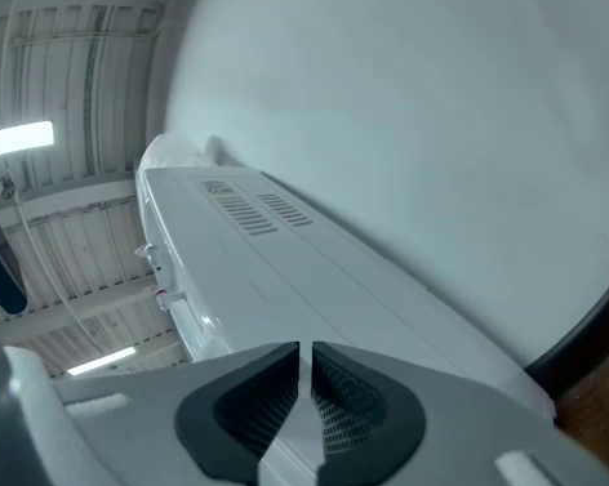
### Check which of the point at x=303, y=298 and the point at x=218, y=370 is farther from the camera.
point at x=303, y=298

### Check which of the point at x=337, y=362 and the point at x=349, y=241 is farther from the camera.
point at x=349, y=241

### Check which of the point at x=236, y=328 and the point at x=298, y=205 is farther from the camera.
point at x=298, y=205

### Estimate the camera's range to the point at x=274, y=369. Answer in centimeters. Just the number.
7.9

